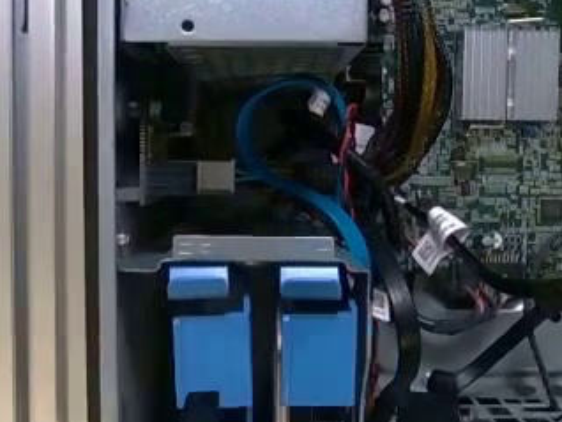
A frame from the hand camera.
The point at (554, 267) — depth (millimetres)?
It's about 335 mm away.
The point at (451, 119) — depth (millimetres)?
It's about 326 mm away.
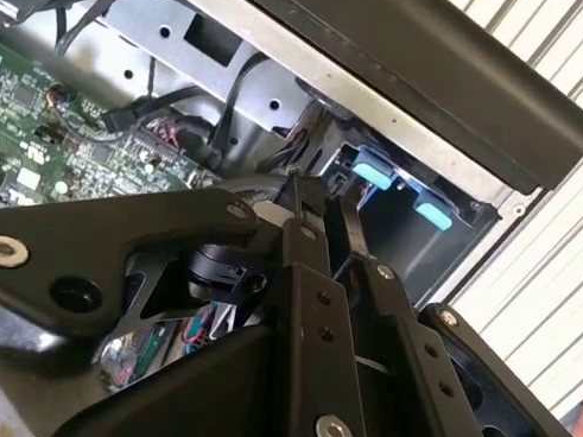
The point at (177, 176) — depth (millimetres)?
It's about 334 mm away.
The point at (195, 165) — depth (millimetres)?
It's about 331 mm away.
